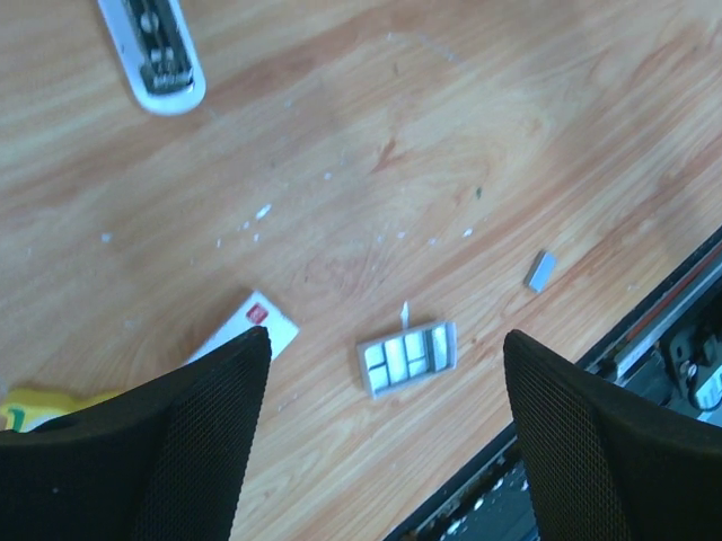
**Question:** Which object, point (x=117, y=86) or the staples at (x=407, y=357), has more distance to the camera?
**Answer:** staples at (x=407, y=357)

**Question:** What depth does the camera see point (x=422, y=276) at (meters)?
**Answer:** 0.289

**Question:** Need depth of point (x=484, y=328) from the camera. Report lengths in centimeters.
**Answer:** 31.4

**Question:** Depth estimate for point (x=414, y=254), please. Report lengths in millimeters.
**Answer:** 284

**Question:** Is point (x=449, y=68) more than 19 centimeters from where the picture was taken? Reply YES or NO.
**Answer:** YES.

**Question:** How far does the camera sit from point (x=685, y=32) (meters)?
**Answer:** 0.359

